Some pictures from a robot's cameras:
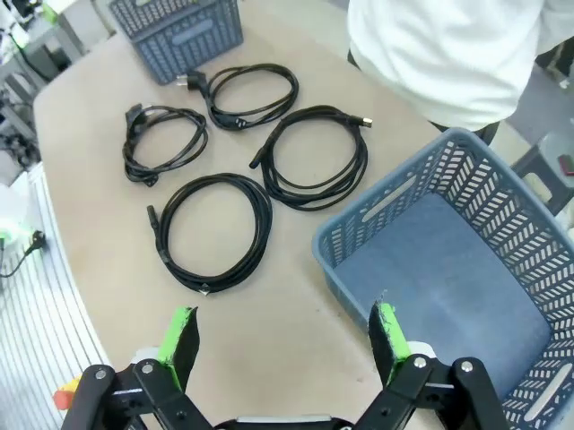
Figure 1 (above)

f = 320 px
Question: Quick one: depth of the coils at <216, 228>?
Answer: 44.1 centimetres

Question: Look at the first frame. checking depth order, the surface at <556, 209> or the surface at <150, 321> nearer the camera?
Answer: the surface at <150, 321>

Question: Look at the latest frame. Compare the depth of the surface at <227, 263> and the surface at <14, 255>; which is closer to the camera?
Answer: the surface at <227, 263>

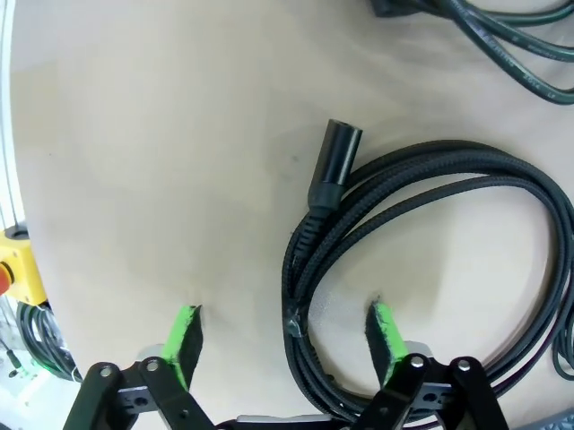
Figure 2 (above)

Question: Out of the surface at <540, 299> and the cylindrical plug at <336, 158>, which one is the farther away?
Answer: the surface at <540, 299>

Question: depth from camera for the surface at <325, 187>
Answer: 11.7 centimetres

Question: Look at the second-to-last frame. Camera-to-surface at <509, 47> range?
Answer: 32.0 centimetres

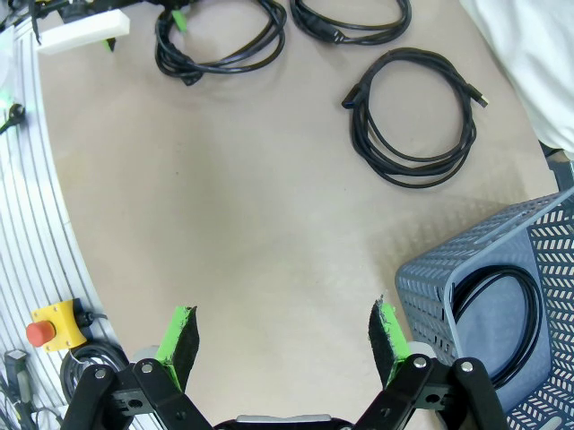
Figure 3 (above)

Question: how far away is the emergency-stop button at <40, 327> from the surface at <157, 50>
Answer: 41.3 centimetres

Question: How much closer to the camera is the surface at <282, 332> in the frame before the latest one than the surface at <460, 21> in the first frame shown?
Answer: 16.7 centimetres

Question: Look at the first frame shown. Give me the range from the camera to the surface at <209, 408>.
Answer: 34.8 centimetres

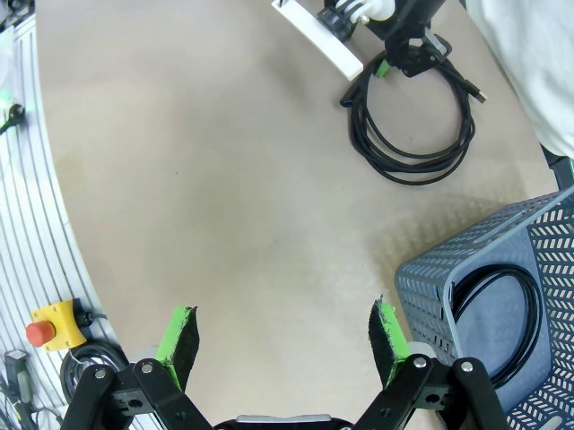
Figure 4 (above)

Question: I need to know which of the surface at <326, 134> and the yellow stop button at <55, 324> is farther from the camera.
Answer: the yellow stop button at <55, 324>

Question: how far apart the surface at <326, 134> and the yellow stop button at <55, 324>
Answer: 47.6 centimetres

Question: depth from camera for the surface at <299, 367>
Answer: 32.4 centimetres

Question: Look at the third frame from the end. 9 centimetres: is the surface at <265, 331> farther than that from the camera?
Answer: yes

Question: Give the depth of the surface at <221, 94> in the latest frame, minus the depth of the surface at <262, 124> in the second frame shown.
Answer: 20.6 centimetres

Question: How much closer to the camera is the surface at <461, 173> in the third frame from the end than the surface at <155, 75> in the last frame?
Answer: 20.4 centimetres

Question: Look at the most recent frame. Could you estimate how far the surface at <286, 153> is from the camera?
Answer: 33.2 centimetres

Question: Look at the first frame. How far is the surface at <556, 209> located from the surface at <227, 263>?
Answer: 130.6 centimetres

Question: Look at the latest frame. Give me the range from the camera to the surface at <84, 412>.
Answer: 6.5 centimetres

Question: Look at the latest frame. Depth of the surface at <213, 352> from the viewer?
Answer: 32.1 centimetres

